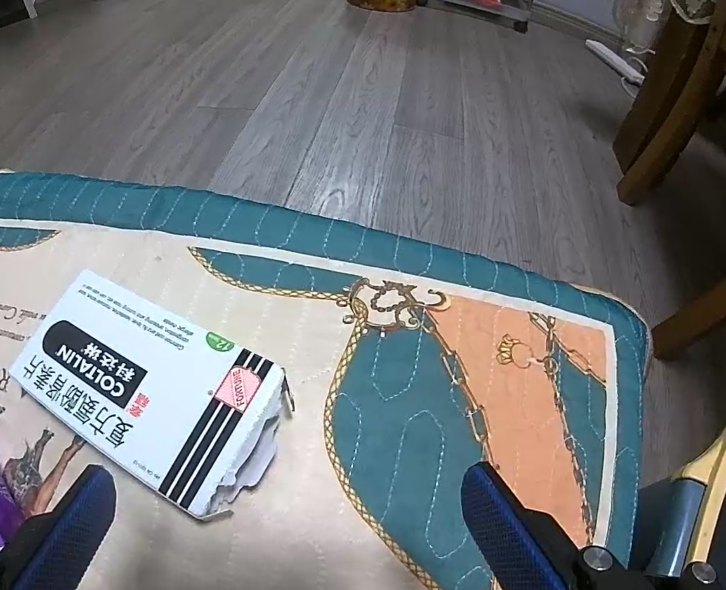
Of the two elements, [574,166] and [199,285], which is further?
[574,166]

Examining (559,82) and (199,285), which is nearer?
(199,285)

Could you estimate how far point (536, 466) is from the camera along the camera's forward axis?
179mm

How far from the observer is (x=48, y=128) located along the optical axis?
0.673 metres

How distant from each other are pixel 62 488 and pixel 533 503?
0.727 ft

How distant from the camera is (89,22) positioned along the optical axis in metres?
1.040

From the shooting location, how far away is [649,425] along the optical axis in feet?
1.467

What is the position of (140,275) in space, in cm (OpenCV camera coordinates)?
(-12.1, -1.3, 21.5)

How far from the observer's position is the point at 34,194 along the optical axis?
0.787ft

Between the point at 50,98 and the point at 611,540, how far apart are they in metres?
1.182

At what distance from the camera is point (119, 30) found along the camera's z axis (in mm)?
958

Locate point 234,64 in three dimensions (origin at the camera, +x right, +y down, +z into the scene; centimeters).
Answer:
(-24.7, -49.6, 79.5)

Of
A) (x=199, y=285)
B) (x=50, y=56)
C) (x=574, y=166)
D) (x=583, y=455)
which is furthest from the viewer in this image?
(x=50, y=56)

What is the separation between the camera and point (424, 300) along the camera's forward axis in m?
0.221

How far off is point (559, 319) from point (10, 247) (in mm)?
346

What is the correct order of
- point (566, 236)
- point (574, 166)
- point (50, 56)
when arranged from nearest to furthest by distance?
point (566, 236)
point (574, 166)
point (50, 56)

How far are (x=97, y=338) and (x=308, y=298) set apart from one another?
0.346ft

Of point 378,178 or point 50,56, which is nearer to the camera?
point 378,178

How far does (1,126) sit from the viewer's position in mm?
695

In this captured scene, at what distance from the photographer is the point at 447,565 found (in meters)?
0.154

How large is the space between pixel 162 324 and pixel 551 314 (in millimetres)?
198

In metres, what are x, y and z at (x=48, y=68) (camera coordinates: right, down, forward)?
(-0.823, -0.683, 0.849)

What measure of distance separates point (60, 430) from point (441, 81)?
0.876m
